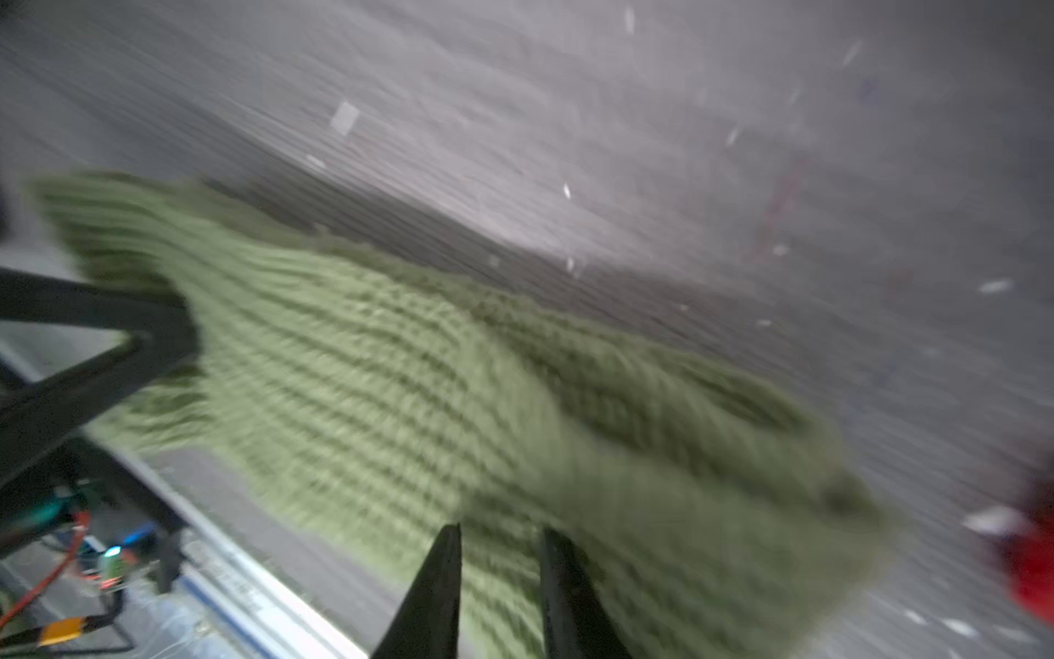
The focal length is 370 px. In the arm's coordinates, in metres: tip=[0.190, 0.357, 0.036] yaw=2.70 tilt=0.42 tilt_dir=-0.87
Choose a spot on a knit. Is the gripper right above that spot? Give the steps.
Knit: at (459, 431)
Going straight down, the gripper lands at: (516, 540)
Error right in the picture ~ -0.019 m
Error up in the picture ~ 0.022 m
Picture right, in the arm's axes = (cos(yaw), sin(yaw)) = (cos(2.70), sin(2.70)) = (-0.904, 0.427)
Picture up, in the arm's axes = (-sin(yaw), cos(yaw)) = (-0.427, -0.904)
Move = error right * picture right + error up * picture up = -0.019 * (-0.904, 0.427) + 0.022 * (-0.427, -0.904) = (0.008, -0.028) m
Target = tip + move = (0.190, 0.357) + (0.008, -0.028) = (0.198, 0.329) m
Length of the move = sqrt(0.008**2 + (-0.028)**2) = 0.029 m
Lined up (within 0.02 m)? 0.029 >= 0.02, so no
